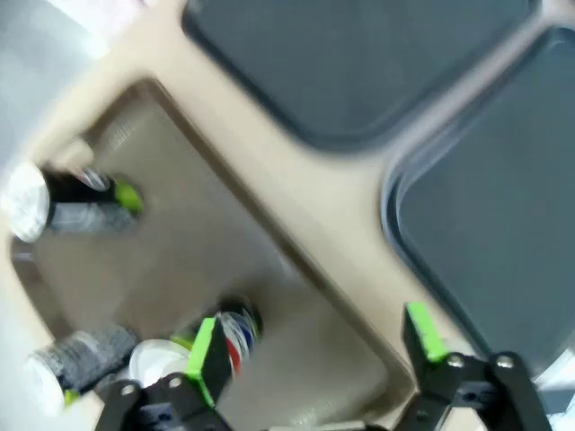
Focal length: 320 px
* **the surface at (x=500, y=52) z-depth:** 222 millimetres.
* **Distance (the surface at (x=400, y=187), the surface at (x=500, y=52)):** 169 millimetres.
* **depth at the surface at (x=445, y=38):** 229 millimetres.
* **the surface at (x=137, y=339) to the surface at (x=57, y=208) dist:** 160 millimetres.
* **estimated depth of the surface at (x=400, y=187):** 244 millimetres.
